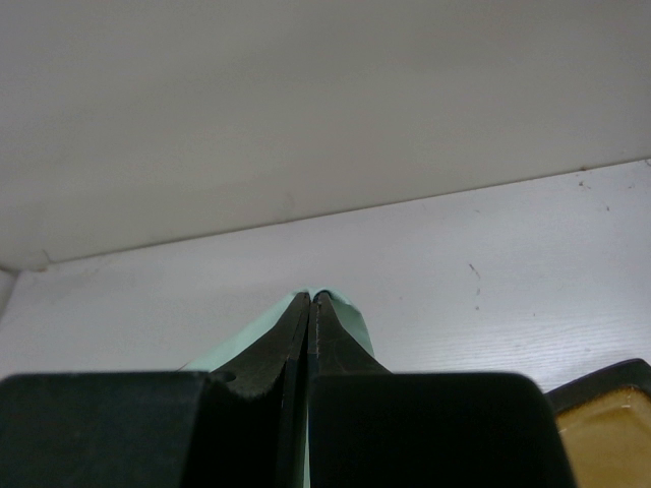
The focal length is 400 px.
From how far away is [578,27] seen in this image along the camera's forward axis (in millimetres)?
367

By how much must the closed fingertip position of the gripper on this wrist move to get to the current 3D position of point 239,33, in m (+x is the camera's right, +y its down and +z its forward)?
(-0.076, -0.218, 0.221)

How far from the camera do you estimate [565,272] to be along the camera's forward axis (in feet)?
1.565

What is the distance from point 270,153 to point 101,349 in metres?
0.432

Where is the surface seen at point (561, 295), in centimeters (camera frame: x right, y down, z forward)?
(27.4, 5.6, 46.6)

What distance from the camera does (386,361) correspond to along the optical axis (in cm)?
49.1

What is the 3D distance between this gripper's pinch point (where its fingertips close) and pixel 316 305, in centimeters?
2.2

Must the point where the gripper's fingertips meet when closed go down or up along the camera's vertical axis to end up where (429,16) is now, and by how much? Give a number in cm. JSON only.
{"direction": "up", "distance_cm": 22.6}

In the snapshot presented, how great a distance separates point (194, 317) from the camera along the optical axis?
61.5cm

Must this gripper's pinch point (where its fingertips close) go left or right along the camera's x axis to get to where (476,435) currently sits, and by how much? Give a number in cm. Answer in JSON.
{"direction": "right", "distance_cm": 1.7}

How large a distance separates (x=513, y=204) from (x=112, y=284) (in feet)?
2.190

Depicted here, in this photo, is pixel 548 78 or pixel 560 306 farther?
pixel 560 306

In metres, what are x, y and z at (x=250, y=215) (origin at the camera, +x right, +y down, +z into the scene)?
(-0.117, -0.049, 0.615)

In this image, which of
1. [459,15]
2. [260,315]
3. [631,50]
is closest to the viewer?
[459,15]

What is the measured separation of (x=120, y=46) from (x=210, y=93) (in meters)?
0.091

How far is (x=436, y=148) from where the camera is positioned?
0.498 m

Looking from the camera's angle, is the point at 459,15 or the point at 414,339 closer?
the point at 459,15

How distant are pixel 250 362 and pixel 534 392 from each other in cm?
6.1

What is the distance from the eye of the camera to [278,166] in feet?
1.719

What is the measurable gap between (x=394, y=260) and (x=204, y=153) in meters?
0.286

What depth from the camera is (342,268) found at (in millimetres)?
574

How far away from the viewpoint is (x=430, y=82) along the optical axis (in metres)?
0.417

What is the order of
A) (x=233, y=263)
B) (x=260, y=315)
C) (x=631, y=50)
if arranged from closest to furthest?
(x=631, y=50) → (x=260, y=315) → (x=233, y=263)

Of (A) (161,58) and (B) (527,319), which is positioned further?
(B) (527,319)

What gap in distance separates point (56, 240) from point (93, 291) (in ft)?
0.352

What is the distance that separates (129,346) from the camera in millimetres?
628

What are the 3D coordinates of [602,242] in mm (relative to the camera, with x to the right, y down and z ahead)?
(333, -6, 481)
